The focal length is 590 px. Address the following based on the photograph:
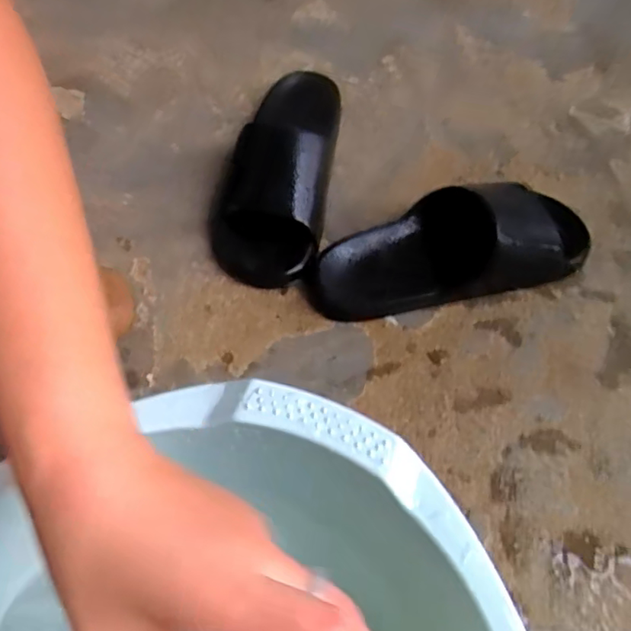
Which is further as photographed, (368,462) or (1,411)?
(368,462)

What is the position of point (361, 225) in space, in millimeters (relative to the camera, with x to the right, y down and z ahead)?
(45, -88, 573)

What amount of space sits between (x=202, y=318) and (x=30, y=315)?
1.017ft

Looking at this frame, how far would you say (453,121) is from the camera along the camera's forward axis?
2.173ft

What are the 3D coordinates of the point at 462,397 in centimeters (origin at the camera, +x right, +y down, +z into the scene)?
(12.5, 7.0, 50.5)

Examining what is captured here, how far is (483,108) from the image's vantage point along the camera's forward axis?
2.202 feet

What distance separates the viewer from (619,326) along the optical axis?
544 millimetres

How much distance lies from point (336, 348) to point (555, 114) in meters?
0.386

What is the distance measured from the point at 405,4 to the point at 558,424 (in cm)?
57.2

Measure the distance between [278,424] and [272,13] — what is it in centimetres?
61.5

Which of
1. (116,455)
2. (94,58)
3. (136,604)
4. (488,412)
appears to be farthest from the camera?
(94,58)

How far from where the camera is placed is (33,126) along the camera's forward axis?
0.252 metres

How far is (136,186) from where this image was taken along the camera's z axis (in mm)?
590

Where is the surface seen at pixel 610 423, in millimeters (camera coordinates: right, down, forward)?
(248, 91, 496)

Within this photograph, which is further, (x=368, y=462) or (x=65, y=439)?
(x=368, y=462)

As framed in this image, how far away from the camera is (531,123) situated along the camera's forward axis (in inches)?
25.87

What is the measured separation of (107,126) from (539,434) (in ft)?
1.737

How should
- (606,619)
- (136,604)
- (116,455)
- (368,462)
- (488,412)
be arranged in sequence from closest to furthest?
(136,604) < (116,455) < (368,462) < (606,619) < (488,412)

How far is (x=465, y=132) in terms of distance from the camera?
65.0cm

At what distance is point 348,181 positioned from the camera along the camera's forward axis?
61.6 centimetres

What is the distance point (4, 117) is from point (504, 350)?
1.396 ft

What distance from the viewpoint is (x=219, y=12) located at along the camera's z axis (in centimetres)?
75.0

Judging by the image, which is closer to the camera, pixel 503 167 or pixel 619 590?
pixel 619 590
